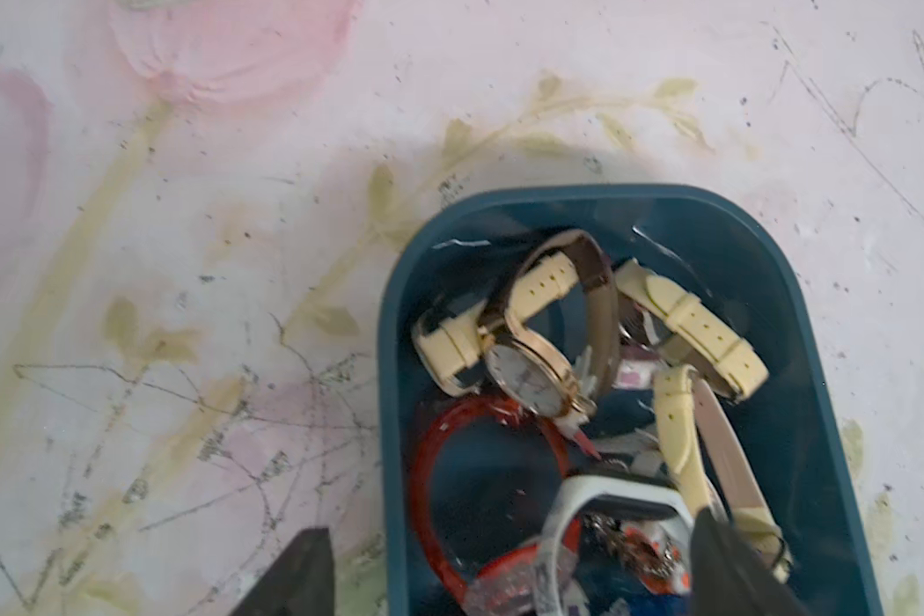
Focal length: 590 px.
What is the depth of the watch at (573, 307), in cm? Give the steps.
Real span ~ 6.5 cm
Edge pixels: (512, 397), (607, 259)
Apparent span = sqrt((607 - 512)**2 + (397 - 259)**2) = 168 px
Depth = focal length * real span / apparent span = 590 * 6.5 / 168 = 22.8 cm
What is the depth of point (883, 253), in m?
0.330
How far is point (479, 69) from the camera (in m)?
0.305
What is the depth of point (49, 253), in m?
0.235
